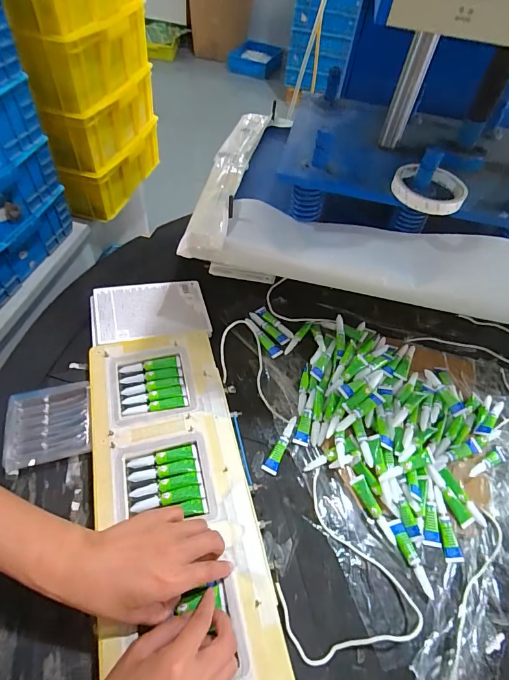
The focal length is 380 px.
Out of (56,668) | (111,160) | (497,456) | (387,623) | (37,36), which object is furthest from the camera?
(111,160)

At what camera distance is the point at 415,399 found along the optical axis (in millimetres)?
539

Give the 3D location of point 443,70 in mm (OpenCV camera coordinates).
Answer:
(274, -390, 557)

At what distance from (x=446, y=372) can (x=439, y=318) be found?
0.123 m

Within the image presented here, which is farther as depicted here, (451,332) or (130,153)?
(130,153)

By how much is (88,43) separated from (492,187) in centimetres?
81.6

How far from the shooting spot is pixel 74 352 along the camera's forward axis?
597mm

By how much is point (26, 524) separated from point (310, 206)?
19.07 inches

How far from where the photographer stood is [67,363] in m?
0.571

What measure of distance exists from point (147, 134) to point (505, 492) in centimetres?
117.8

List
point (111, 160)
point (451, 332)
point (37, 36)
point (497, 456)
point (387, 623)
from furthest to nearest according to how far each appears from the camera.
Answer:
point (111, 160), point (37, 36), point (451, 332), point (497, 456), point (387, 623)

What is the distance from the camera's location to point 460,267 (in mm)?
488

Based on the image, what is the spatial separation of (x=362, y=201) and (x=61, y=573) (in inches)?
20.31

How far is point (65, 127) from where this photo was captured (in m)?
0.861

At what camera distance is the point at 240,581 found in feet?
1.277

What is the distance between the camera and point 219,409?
503mm

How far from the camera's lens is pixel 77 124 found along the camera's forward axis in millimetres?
851

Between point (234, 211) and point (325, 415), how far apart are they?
309 millimetres

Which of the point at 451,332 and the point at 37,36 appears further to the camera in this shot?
the point at 37,36

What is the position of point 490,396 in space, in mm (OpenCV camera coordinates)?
(360, 87, 585)

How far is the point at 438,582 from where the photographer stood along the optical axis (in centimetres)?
43.5

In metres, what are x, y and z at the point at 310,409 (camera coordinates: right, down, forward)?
(0.077, 0.097, 0.534)
